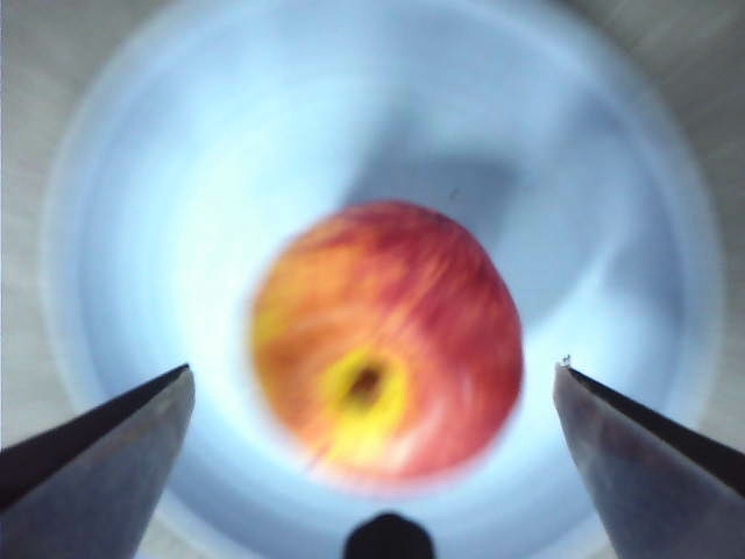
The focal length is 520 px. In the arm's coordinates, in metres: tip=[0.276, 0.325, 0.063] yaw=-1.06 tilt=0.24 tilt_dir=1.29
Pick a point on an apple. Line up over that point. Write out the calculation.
Apple: at (390, 373)
Going straight down, the gripper lands at: (381, 379)
Offset right in the picture ~ 0.004 m
Offset up in the picture ~ 0.008 m
Picture right, in the arm's axes = (cos(yaw), sin(yaw)) = (cos(-1.06), sin(-1.06)) = (0.489, -0.872)
Picture up, in the arm's axes = (-sin(yaw), cos(yaw)) = (0.872, 0.489)
Move = offset right * picture right + offset up * picture up = 0.004 * (0.489, -0.872) + 0.008 * (0.872, 0.489) = (0.009, 0.000) m
Goal = tip + move = (0.276, 0.325) + (0.009, 0.000) = (0.285, 0.325) m
Distance to move = sqrt(0.009**2 + 0.000**2) = 0.009 m
Lined up before the move (within 0.02 m)? 0.009 < 0.02, so yes
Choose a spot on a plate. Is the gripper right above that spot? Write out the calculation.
Plate: at (153, 233)
Going straight down, the gripper lands at: (381, 379)
Offset right in the picture ~ -0.091 m
Offset up in the picture ~ 0.028 m
Picture right, in the arm's axes = (cos(yaw), sin(yaw)) = (cos(-1.06), sin(-1.06)) = (0.489, -0.872)
Picture up, in the arm's axes = (-sin(yaw), cos(yaw)) = (0.872, 0.489)
Move = offset right * picture right + offset up * picture up = -0.091 * (0.489, -0.872) + 0.028 * (0.872, 0.489) = (-0.020, 0.093) m
Goal = tip + move = (0.276, 0.325) + (-0.020, 0.093) = (0.256, 0.418) m
Distance to move = sqrt((-0.020)**2 + 0.093**2) = 0.095 m
Lined up (within 0.02 m)? 0.095 >= 0.02, so no
